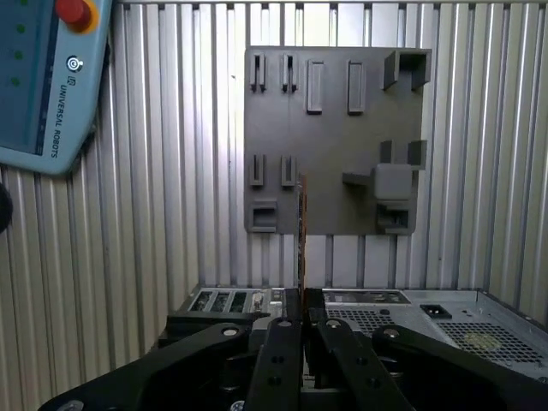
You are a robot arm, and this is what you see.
**Question:** From the camera, how far is the grey fixture plate located at (324, 110)?
**Answer:** Around 39.0 cm.

**Question:** What does the grey fixture plate located at (324, 110) measure across?
**Answer:** Around 19.8 cm.

